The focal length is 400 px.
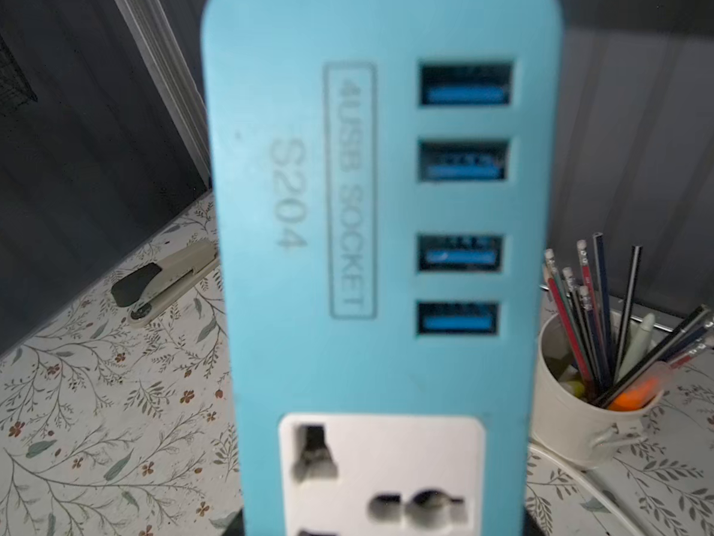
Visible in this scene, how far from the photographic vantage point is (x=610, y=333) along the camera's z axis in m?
0.326

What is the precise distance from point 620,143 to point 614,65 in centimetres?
6.9

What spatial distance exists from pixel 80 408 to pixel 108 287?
0.654 ft

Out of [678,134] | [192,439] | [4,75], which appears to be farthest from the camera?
[4,75]

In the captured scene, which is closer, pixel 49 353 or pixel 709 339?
pixel 709 339

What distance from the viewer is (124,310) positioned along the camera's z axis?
2.017ft

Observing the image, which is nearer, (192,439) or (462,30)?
(462,30)

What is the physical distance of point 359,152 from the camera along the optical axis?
5.5 cm

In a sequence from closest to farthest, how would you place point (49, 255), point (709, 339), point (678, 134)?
point (709, 339) → point (678, 134) → point (49, 255)

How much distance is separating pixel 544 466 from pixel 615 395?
0.106m

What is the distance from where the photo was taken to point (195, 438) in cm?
45.8

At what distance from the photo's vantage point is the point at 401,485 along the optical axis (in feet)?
0.196

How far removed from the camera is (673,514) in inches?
12.45

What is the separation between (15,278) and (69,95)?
26.4 centimetres

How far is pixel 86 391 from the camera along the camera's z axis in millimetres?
531

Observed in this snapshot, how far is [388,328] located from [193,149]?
0.845 metres

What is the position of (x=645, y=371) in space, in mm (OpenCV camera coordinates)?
(217, 72, 281)

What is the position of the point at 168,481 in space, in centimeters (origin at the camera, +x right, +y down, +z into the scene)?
(-19.4, 20.9, 43.1)

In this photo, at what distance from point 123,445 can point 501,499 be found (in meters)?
0.522

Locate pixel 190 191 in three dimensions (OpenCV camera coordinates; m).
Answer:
(-0.325, -0.138, 0.836)

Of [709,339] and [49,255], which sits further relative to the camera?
[49,255]

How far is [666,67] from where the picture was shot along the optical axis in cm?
32.2

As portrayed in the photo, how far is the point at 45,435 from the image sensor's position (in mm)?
499
